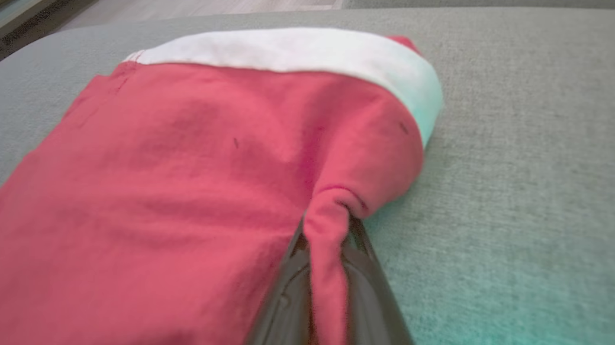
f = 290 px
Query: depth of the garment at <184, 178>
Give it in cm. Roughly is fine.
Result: 10 centimeters
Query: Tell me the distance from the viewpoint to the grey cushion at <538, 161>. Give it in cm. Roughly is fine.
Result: 10 centimeters
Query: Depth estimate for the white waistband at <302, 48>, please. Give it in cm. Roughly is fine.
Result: 12 centimeters
